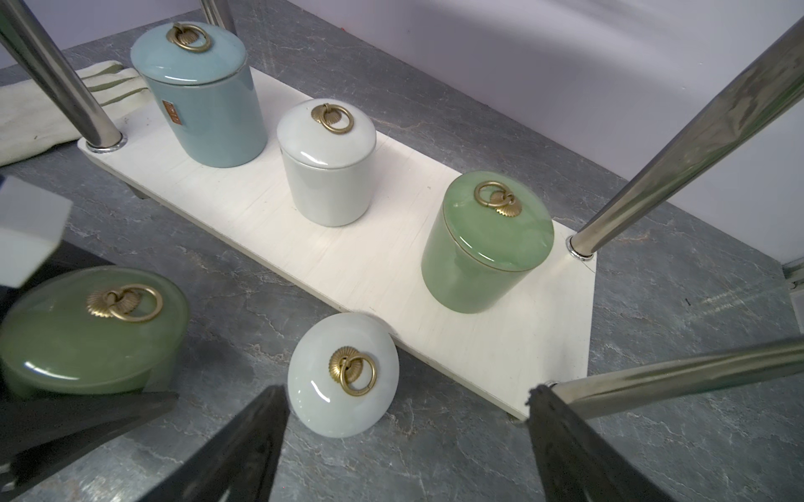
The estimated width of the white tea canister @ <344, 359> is 7.4 cm.
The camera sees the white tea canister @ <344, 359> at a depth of 18.5 cm.
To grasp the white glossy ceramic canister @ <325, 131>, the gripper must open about 7.0 cm.
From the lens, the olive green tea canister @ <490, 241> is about 17.9 cm away.
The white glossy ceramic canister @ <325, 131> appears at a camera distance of 20.5 cm.
